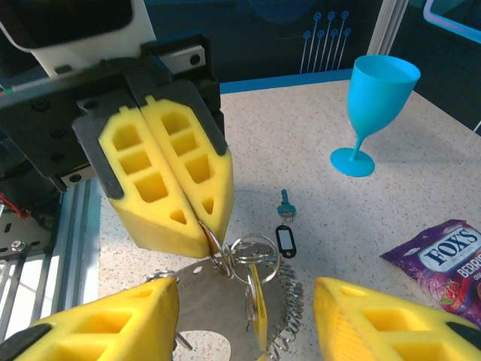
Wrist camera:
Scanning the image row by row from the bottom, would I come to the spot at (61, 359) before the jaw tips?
Yes.
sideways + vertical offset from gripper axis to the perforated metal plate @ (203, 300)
1.8 cm to the left, then 2.6 cm down.
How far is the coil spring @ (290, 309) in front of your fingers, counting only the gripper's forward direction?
2.7 cm.
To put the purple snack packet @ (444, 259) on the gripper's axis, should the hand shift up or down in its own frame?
Down.
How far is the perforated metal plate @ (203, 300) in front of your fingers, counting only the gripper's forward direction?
2.1 cm.
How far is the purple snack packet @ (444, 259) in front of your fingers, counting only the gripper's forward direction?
19.9 cm.
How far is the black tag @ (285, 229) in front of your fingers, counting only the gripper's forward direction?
26.2 cm.
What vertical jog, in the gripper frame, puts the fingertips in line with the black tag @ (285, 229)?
15.9 cm down.
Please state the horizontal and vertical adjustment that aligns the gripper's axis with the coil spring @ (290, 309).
2.1 cm to the right, then 4.0 cm down.
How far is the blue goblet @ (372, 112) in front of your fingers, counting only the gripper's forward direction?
33.0 cm.
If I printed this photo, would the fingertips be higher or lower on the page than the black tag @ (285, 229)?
Lower.
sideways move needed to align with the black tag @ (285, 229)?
5.6 cm to the right.
